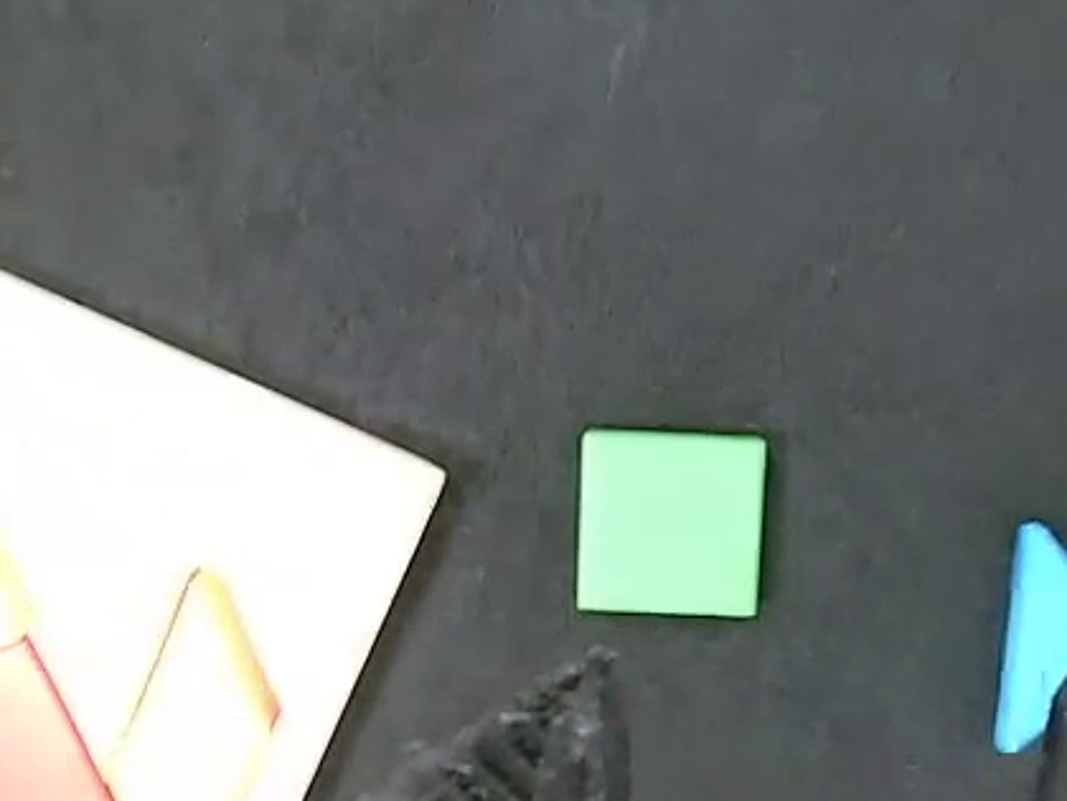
Question: Set the gripper width for the green square: how wide is it? Use mm. Reply in plain English.
Answer: Best guess: 37 mm.

Question: how far apart the green square seen at (674, 527) and the small blue triangle seen at (1047, 629)
Use mm. Reply in plain English.
Answer: Just about 79 mm.

Question: From this vantage point, how far off is the tray? Use mm. Reply in plain English.
Answer: It's roughly 229 mm from the lens.

